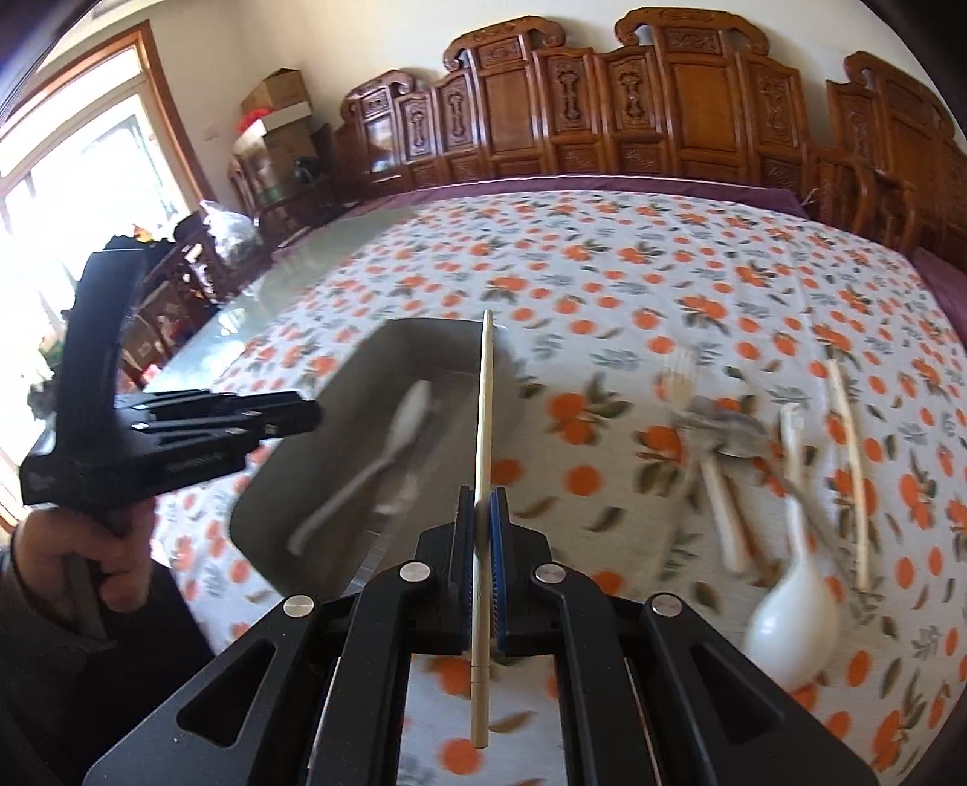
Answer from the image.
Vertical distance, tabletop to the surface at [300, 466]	2.8 cm
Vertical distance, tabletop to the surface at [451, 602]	11.5 cm
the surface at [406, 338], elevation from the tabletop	3.8 cm
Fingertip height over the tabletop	7.8 cm
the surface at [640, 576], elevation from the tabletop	0.0 cm
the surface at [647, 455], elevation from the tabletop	0.0 cm
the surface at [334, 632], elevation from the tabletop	12.4 cm
